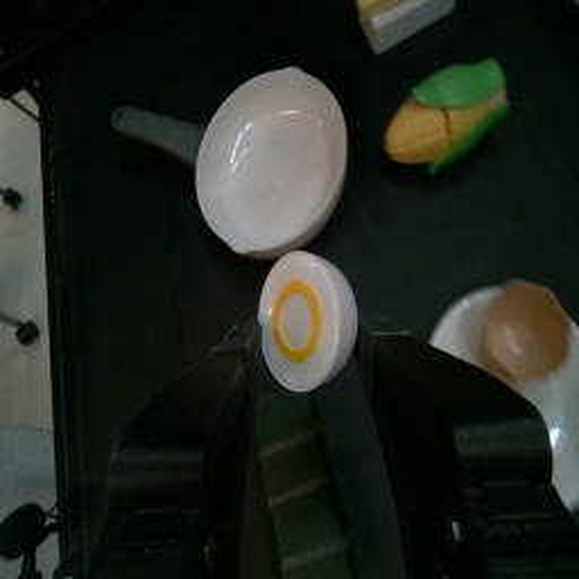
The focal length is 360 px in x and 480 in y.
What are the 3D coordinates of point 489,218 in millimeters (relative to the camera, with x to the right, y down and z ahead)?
(146, -38, 260)

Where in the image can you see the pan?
(272, 159)

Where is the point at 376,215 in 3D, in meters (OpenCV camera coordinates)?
(0.067, -0.042, 0.280)

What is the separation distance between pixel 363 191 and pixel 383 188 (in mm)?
16

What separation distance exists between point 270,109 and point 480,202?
0.18m

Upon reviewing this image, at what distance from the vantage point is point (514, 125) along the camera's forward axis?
27.5cm

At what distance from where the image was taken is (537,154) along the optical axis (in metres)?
0.27

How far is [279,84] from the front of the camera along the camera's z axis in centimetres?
30.8

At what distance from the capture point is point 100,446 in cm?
28.6

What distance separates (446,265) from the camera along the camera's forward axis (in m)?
0.26

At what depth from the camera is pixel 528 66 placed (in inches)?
11.25

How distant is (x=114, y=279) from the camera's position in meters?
0.32

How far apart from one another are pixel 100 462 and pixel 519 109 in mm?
394

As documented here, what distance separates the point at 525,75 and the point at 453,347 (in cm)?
18.5

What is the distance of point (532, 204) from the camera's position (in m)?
0.26
